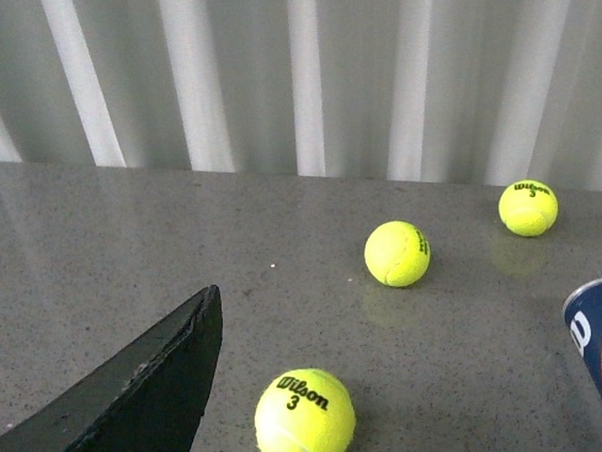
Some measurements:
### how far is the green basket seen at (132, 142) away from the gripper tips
I can't see the green basket here.

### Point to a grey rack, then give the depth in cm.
I can't tell, because I don't see any grey rack.

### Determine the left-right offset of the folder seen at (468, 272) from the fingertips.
I don't see the folder anywhere in the frame.

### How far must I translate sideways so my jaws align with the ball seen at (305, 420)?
5 cm left

